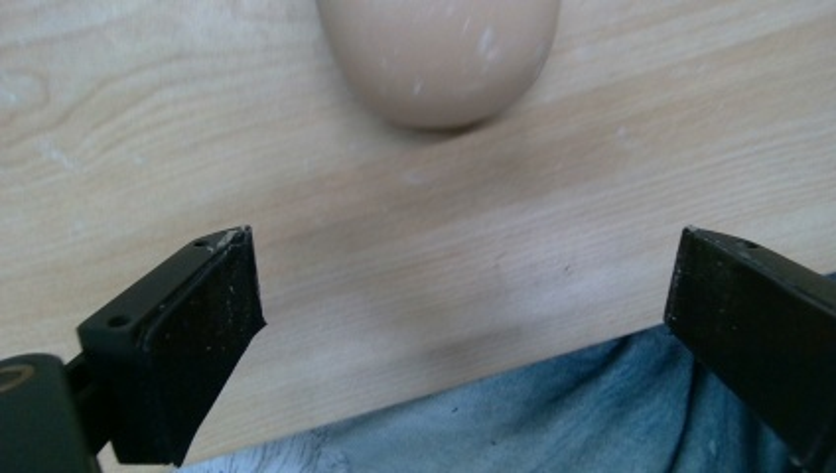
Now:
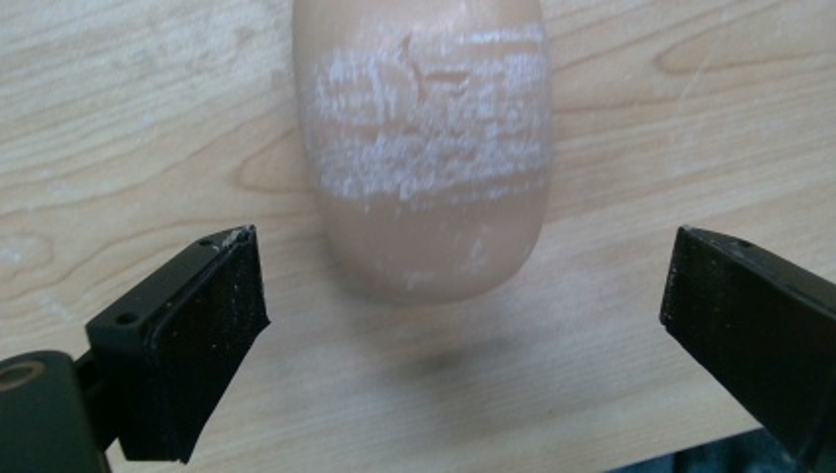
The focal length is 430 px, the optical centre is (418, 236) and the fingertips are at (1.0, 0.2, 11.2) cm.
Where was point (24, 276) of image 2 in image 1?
[21, 119]
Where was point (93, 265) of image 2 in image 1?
[91, 105]
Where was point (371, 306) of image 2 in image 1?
[381, 148]
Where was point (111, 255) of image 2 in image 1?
[109, 94]
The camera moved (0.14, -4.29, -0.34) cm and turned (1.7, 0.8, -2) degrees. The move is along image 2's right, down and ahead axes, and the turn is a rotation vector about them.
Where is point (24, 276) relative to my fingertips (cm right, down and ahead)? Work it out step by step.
Match in image 1: (21, 119)
Lens distortion: small
Without the rotation = (21, 119) rotated by (-1.7, -0.8, 2) degrees = (17, 117)
Shift in y = 117 - 276 = -159 px
Pixels from centre = 117 - 236 = -119 px
Depth = (focal length · move down - pixels from centre · move ahead) / shift = (430 · (-4.29) - (-119) · (-0.34)) / (-159) = (-1844.7 - 40.46) / (-159) = -1885.16 / (-159) = 11.9 cm
Right of the camera = (x - centre x) · depth / focal length = (24 - 418) · 11.9 / 430 = -10.9 cm
Down from the camera = (y - centre y) · depth / focal length = (276 - 236) · 11.9 / 430 = 1.1 cm
From the fingertips = (right, down, depth) - fingertips = (-10.9, 1.1, 11.9) - (1.0, 0.2, 11.2) = (-11.9, 0.9, 0.7) cm
Between the fingers? no
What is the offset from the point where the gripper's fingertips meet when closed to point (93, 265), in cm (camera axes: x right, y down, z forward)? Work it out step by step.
Match in image 1: (91, 105)
Lens distortion: small
Without the rotation = (91, 105) rotated by (-1.7, -0.8, 2) degrees = (89, 106)
Shift in y = 106 - 265 = -159 px
Pixels from centre = 106 - 236 = -130 px
Depth = (focal length · move down - pixels from centre · move ahead) / shift = (430 · (-4.29) - (-130) · (-0.34)) / (-159) = (-1844.7 - 44.2) / (-159) = -1888.9 / (-159) = 11.9 cm
Right of the camera = (x - centre x) · depth / focal length = (93 - 418) · 11.9 / 430 = -9.0 cm
Down from the camera = (y - centre y) · depth / focal length = (265 - 236) · 11.9 / 430 = 0.8 cm
From the fingertips = (right, down, depth) - fingertips = (-9.0, 0.8, 11.9) - (1.0, 0.2, 11.2) = (-10.0, 0.6, 0.7) cm
Between the fingers? no
